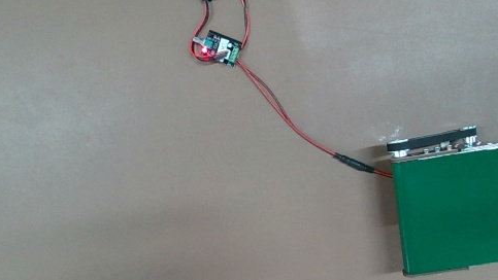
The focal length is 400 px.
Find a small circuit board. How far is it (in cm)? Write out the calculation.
Location: (219, 43)
Opposite edges: (204, 41), (238, 55)
Apparent size = √((238 - 204)² + (55 - 41)²) = 37 px
Real size ≈ 5.1 cm
Distance from the camera = focal length × real size / apparent size = 400 × 5.1 / 37 = 55.1 cm
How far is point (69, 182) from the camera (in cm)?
59.5
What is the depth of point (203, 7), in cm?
54.7
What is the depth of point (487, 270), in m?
0.586
